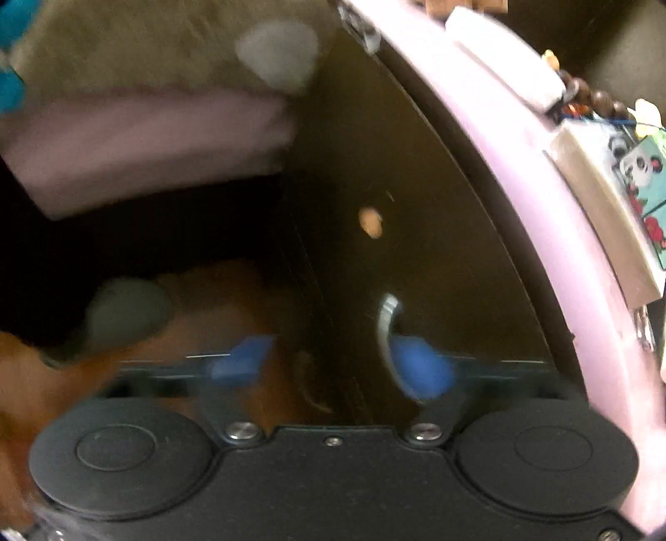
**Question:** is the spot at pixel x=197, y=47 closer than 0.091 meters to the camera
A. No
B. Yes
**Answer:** A. No

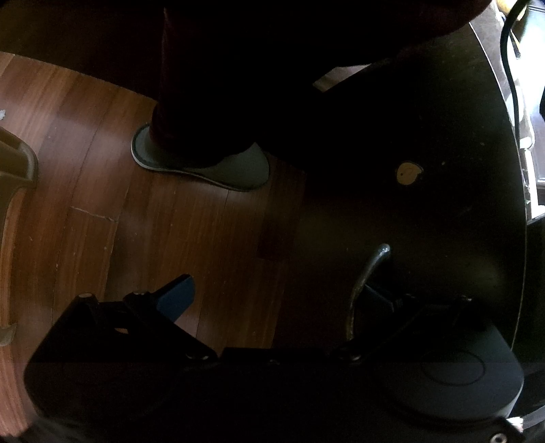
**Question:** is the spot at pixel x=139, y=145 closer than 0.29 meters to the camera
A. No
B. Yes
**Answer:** A. No

